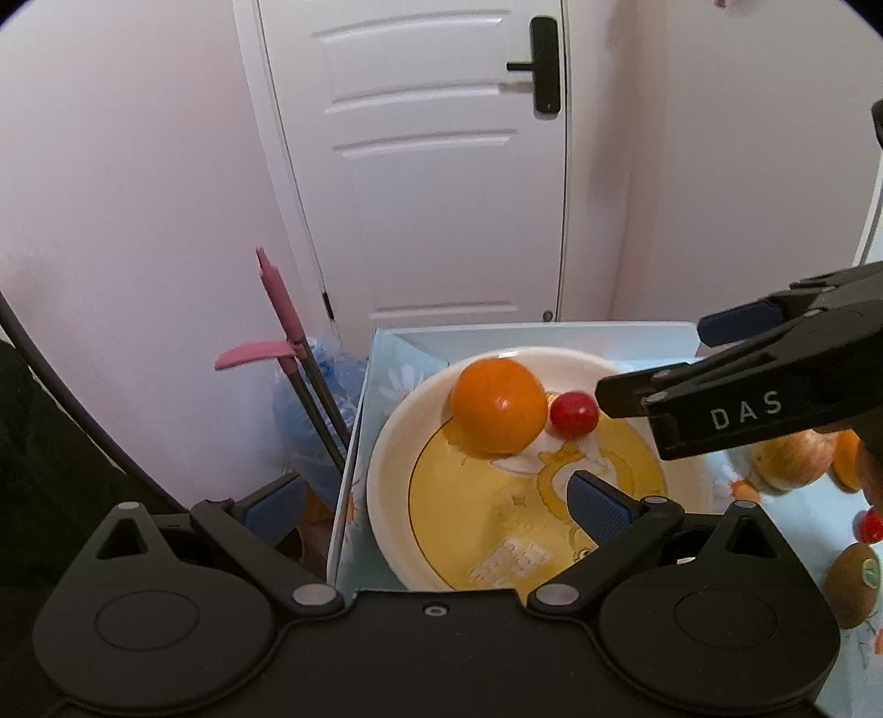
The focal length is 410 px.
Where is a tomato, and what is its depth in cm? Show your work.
Position in the image: (574, 415)
Endpoints: (566, 392), (582, 435)
Span in pixels = sqrt((582 - 566)**2 + (435 - 392)**2) = 46 px
Physical span ~ 3.0 cm
Depth = focal length * physical span / span in pixels = 410 * 3.0 / 46 = 26.7 cm
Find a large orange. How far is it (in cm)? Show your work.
Position in the image: (498, 402)
Endpoints: (463, 371), (532, 440)
Span in pixels = sqrt((532 - 463)**2 + (440 - 371)**2) = 98 px
Physical span ~ 6.0 cm
Depth = focal length * physical span / span in pixels = 410 * 6.0 / 98 = 25.1 cm
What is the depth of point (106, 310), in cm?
47.5
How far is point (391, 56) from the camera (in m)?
0.783
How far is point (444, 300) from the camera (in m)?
1.316
